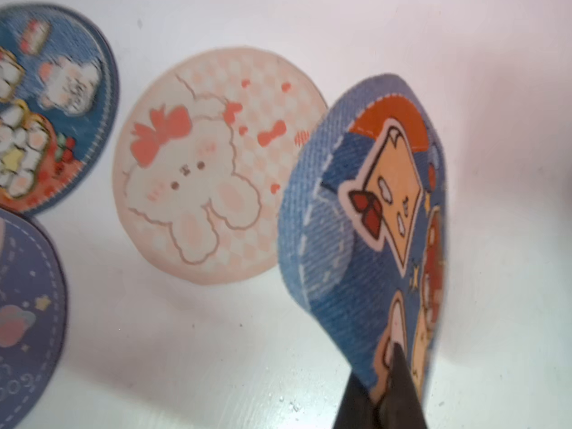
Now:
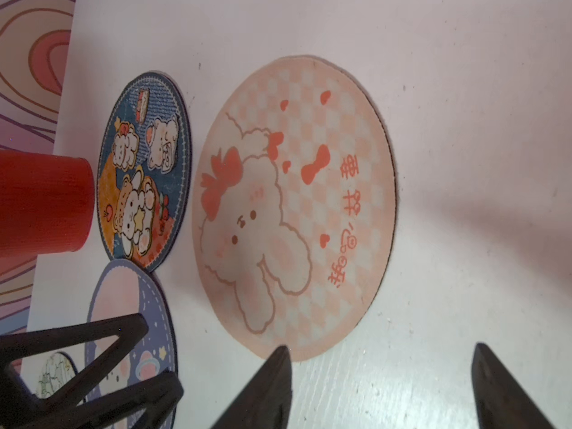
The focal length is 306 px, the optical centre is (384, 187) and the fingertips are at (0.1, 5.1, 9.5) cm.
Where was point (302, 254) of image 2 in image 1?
[252, 198]
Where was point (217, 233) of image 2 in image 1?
[150, 179]
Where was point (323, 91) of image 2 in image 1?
[284, 82]
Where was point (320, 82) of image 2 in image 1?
[282, 75]
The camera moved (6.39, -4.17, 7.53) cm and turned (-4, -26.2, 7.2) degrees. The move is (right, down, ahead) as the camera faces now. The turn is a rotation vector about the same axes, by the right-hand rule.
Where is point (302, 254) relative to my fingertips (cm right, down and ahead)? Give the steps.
Match in image 1: (252, 198)
Lens distortion: small
Corrected for the turn = (252, 198) rotated by (4, 26.2, -7.2) degrees = (400, 183)
Shift in x = 400 - 302 = 98 px
Pixels from centre = 400 - 384 = 16 px
Depth = (focal length * move right - pixels from centre * move ahead) / shift = (306 * 6.39 - 16 * 7.53) / 98 = (1955.34 - 120.48) / 98 = 1834.86 / 98 = 18.7 cm
Right of the camera ~ -5.1 cm
Down from the camera ~ 3.8 cm
Offset = (right, down, depth) - fingertips = (-5.1, 3.8, 18.7) - (0.1, 5.1, 9.5) = (-5.2, -1.3, 9.2) cm
Between the fingers? no
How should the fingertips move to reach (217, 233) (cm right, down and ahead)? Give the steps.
Match in image 1: (150, 179)
Lens distortion: small
Corrected for the turn = (150, 179) rotated by (4, 26.2, -7.2) degrees = (322, 177)
Shift in x = 322 - 217 = 105 px
Pixels from centre = 322 - 384 = -62 px
Depth = (focal length * move right - pixels from centre * move ahead) / shift = (306 * 6.39 - (-62) * 7.53) / 105 = (1955.34 - (-466.86)) / 105 = 2422.2 / 105 = 23.1 cm
Right of the camera ~ -12.7 cm
Down from the camera ~ 3.2 cm
Offset = (right, down, depth) - fingertips = (-12.7, 3.2, 23.1) - (0.1, 5.1, 9.5) = (-12.8, -1.9, 13.6) cm
Between the fingers? no
